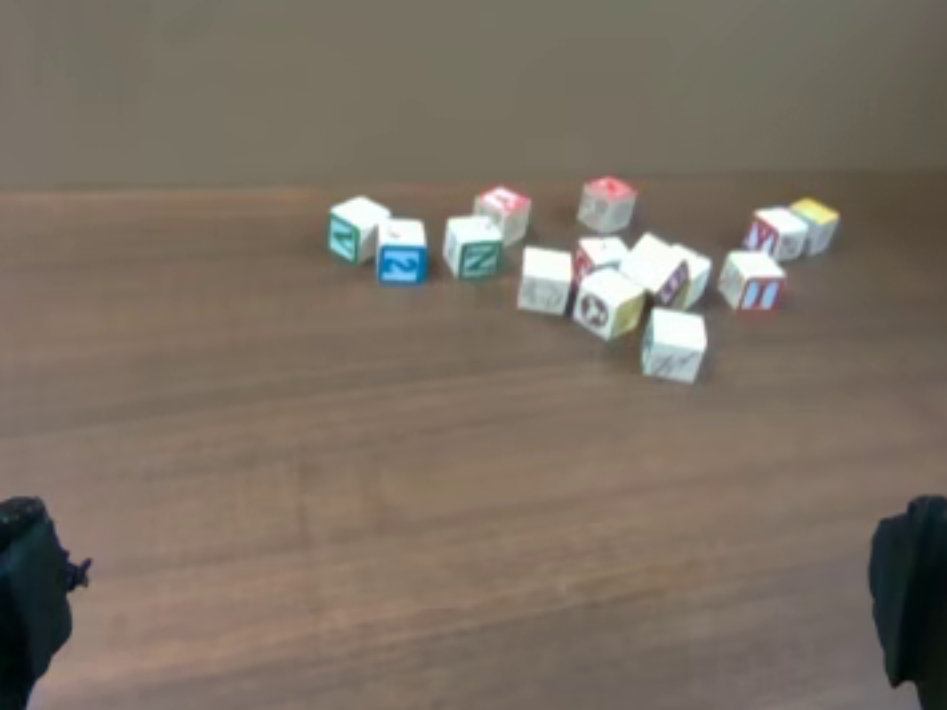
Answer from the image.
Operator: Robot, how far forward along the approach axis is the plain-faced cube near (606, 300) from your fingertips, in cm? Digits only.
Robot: 38.7
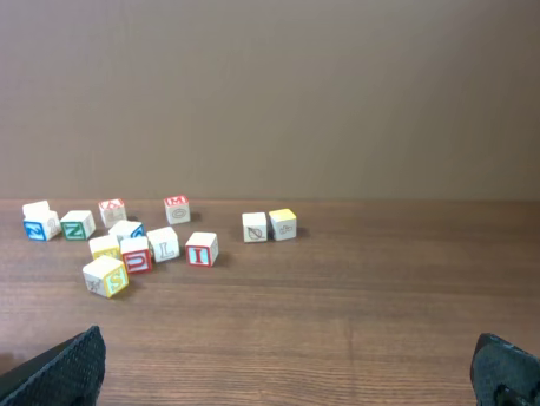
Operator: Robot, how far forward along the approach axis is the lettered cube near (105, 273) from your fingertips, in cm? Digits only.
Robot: 25.8
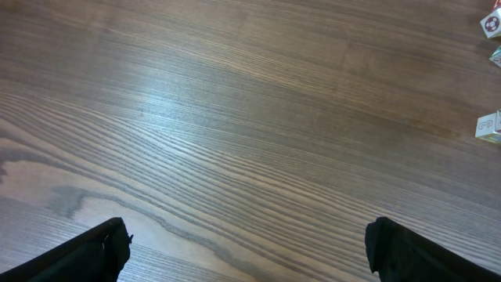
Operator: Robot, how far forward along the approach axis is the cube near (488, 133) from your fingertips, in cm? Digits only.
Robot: 24.0
